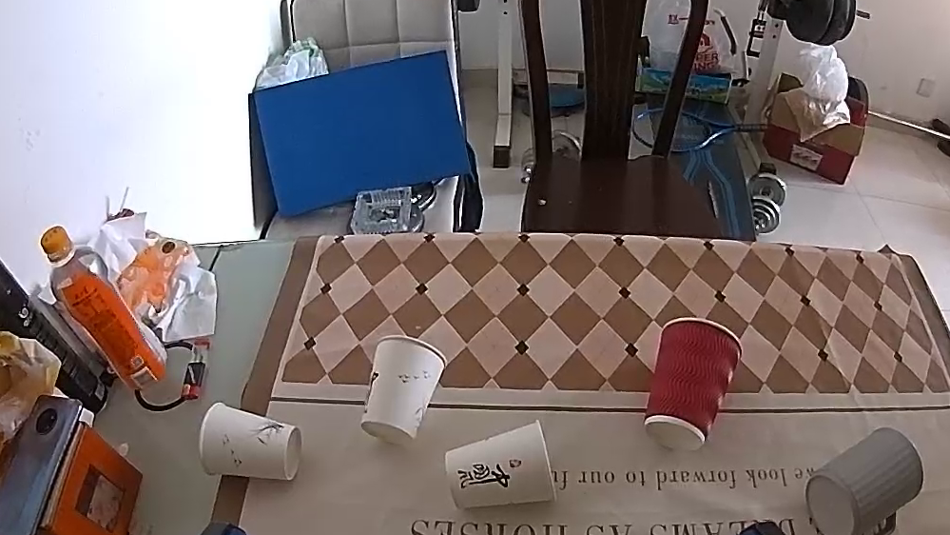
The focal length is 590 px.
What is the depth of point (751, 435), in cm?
56.4
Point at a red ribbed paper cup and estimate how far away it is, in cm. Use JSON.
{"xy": [689, 383], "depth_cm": 53.4}
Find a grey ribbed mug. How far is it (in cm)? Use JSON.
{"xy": [863, 483], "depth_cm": 44.2}
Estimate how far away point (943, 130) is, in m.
2.109
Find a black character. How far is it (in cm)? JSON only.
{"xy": [497, 468], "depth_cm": 49.7}
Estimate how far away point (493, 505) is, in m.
0.514
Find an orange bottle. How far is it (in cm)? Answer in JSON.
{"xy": [106, 309], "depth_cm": 52.4}
